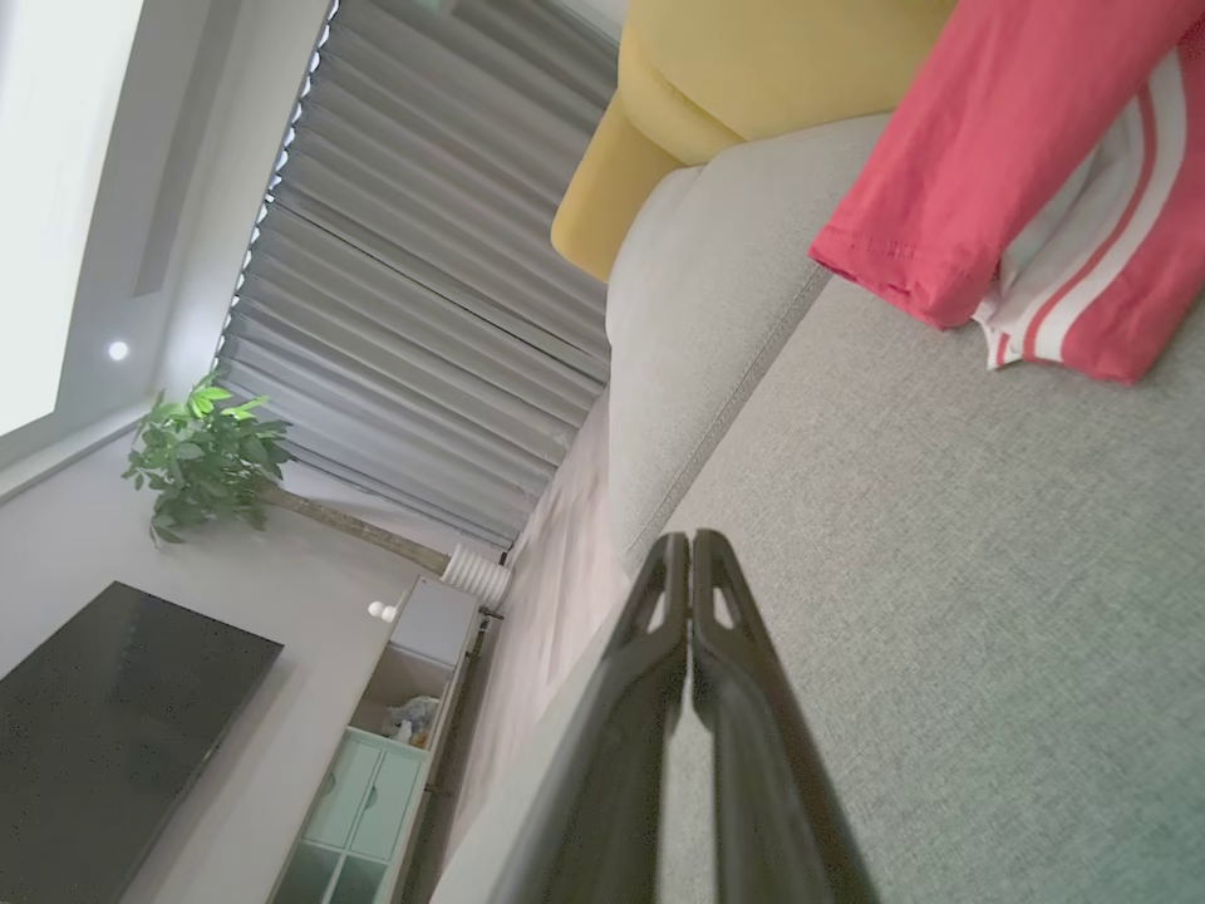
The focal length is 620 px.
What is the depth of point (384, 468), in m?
3.854
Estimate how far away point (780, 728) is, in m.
0.065
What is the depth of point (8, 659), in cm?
206.6
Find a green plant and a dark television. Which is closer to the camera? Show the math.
Green plant: at (207, 453), depth ~ 278.9 cm
Dark television: at (68, 742), depth ~ 191.9 cm
Comparison: 191.9 < 278.9
Closer to the camera: dark television
